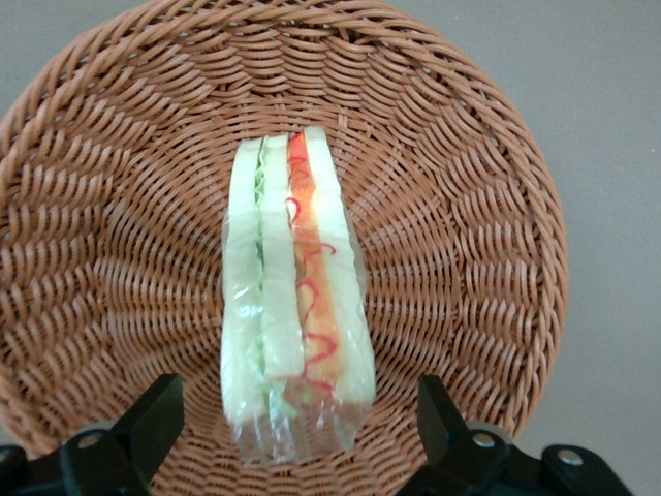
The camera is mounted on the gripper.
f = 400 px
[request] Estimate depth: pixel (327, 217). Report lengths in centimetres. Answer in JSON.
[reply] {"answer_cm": 16.1}
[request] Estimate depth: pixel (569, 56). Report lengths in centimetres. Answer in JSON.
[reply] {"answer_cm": 23.4}
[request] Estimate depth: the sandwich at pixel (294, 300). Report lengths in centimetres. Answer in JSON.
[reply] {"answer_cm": 13.7}
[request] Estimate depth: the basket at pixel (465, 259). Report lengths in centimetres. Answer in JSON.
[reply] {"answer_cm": 23.9}
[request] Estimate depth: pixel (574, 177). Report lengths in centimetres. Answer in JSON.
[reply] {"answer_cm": 24.5}
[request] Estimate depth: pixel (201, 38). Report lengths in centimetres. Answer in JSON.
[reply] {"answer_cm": 18.1}
